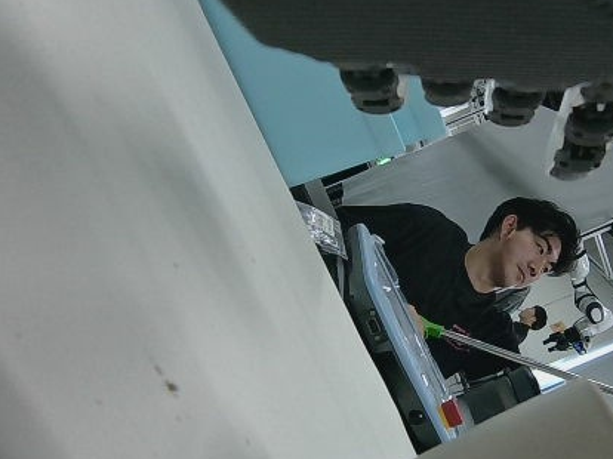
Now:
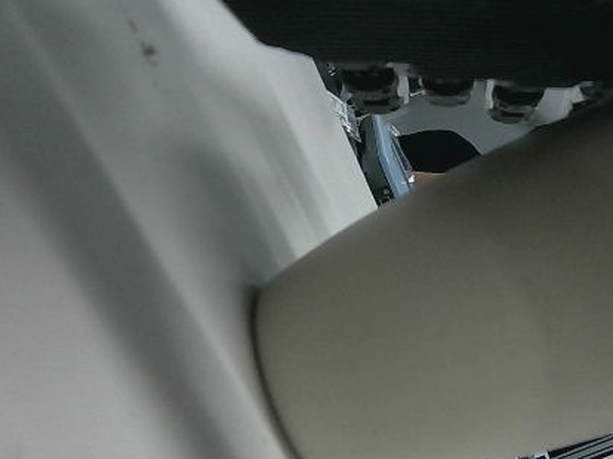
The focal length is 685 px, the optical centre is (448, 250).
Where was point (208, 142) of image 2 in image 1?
[218, 436]
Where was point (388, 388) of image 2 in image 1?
out of view
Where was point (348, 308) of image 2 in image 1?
out of view
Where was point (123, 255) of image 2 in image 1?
out of view
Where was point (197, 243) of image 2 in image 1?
out of view
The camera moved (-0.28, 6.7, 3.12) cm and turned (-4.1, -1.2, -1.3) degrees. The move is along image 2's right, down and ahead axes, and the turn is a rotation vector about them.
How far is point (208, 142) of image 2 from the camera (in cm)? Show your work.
In image 1: (218, 436)
Lens distortion: small
Without the rotation = (218, 436) rotated by (4.1, 1.2, 1.3) degrees = (234, 378)
Parallax in y = 378 − 142 = 236 px
Pixels from centre = 378 − 250 = 128 px
Depth = (focal length × move down − pixels from centre × move ahead) ÷ parallax = (685 × 6.7 − 128 × 3.12) ÷ 236 = (4589.5 − 399.36) ÷ 236 = 4190.14 ÷ 236 = 17.8 cm
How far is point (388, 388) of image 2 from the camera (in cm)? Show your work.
In image 1: out of view, so can't triangulate
Depth ≈ 12.9 cm
